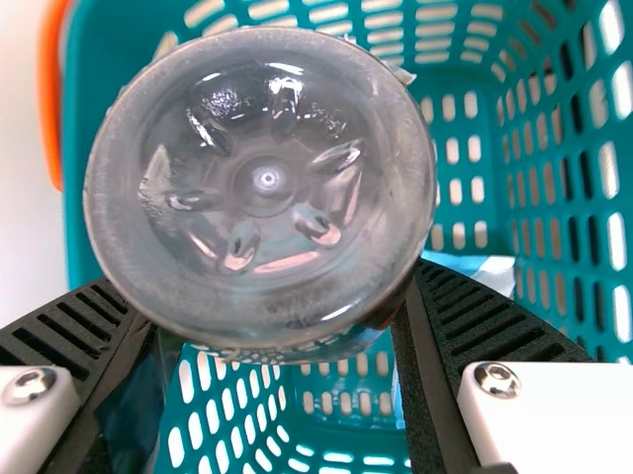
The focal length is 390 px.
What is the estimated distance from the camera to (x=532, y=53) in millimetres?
235

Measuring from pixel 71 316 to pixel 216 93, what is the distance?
6.4 cm

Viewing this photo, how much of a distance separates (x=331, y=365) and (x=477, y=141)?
236mm

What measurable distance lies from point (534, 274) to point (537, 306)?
0.073 feet

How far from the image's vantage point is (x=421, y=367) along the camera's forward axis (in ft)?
0.25

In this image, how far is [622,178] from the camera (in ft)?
0.56

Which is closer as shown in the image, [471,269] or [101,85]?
[101,85]

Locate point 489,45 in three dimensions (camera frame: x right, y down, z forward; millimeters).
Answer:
(122, -131, 270)

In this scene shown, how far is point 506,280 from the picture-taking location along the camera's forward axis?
28.6 centimetres

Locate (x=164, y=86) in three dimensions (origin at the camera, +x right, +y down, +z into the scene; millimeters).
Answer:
(-37, -36, 95)

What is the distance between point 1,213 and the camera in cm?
30.6

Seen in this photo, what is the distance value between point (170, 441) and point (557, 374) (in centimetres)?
21.8

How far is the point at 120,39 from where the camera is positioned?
19.4cm

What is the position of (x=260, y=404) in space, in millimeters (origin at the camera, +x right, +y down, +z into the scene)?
(-45, 139, 309)

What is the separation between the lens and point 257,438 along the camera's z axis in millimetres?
300

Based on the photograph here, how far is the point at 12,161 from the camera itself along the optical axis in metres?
0.31

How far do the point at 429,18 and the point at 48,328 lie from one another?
0.27 meters

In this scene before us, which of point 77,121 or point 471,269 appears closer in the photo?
point 77,121

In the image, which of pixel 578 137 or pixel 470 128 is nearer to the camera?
pixel 578 137

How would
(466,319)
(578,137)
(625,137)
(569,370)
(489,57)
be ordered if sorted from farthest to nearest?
(489,57), (578,137), (625,137), (466,319), (569,370)

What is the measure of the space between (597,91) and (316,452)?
0.33 m

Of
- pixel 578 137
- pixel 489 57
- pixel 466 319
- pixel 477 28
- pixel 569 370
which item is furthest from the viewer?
pixel 489 57

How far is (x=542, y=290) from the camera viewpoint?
25.1cm
